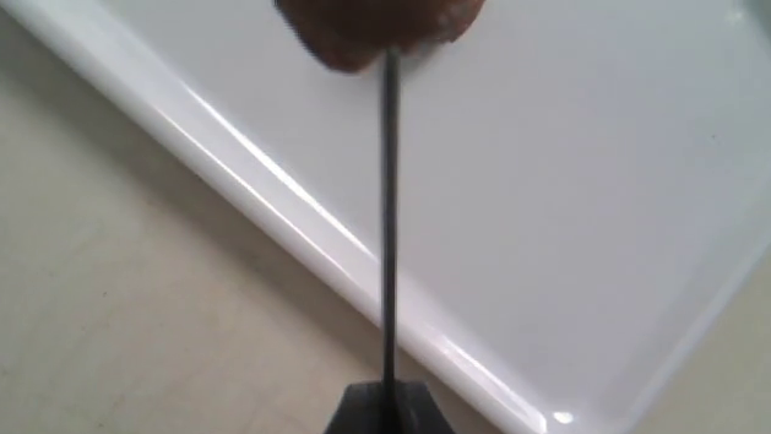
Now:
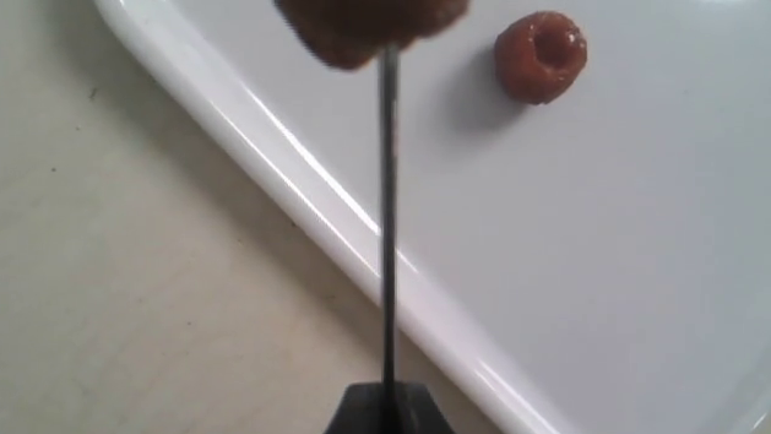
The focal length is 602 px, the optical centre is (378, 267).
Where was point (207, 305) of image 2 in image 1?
[124, 275]
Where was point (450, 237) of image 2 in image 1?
[370, 189]
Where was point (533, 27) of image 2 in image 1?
out of view
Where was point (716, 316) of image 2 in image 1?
[642, 250]
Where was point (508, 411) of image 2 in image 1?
[442, 357]
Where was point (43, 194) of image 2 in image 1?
out of view
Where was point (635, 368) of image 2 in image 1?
[566, 306]
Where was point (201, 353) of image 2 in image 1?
[123, 324]
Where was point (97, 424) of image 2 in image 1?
[21, 404]
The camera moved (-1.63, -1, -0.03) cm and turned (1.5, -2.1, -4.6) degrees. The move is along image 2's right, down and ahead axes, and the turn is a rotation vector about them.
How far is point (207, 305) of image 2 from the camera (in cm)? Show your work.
Match in image 1: (124, 275)
Lens distortion: small
With the camera's turn undone = (124, 275) rotated by (-1.5, 2.1, 4.6) degrees = (149, 271)
Disparity in x = 149 - 207 = -58 px
Pixels from centre = 149 - 378 = -229 px
Depth = (focal length * move right - pixels from centre * move ahead) / disparity = (602 * (-1.63) - (-229) * (-0.03)) / (-58) = (-981.26 - 6.87) / (-58) = -988.13 / (-58) = 17.0 cm
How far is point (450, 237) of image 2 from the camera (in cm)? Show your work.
Match in image 1: (370, 189)
Lens distortion: small
With the camera's turn undone = (370, 189) rotated by (-1.5, 2.1, 4.6) degrees = (398, 205)
Disparity in x = 398 - 450 = -52 px
Pixels from centre = 398 - 378 = 20 px
Depth = (focal length * move right - pixels from centre * move ahead) / disparity = (602 * (-1.63) - 20 * (-0.03)) / (-52) = (-981.26 - (-0.6)) / (-52) = -980.66 / (-52) = 18.9 cm
